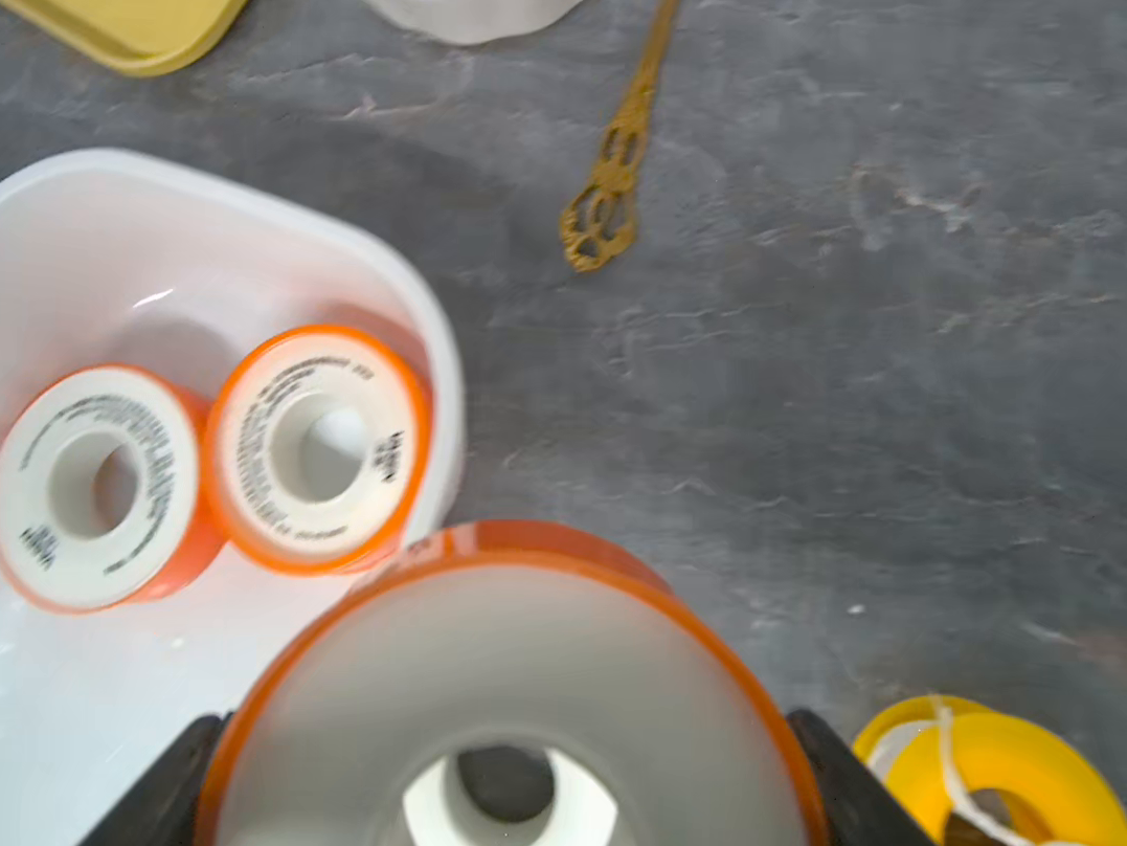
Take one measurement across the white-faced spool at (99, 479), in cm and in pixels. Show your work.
Real size ≈ 6.8 cm
Edge pixels: (83, 370), (118, 602)
Size in pixels = √((118 − 83)² + (602 − 370)²) = 235 px
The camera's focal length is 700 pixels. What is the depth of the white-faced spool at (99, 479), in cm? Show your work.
Depth = focal length × real size ÷ size in pixels = 700 × 6.8 ÷ 235 = 20.3 cm
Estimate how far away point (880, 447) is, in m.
0.213
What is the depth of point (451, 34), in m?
0.254
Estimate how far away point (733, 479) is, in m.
0.217
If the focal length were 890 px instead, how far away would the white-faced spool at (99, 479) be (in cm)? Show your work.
Depth = focal length × real size ÷ size in pixels = 890 × 6.8 ÷ 235 = 25.8 cm
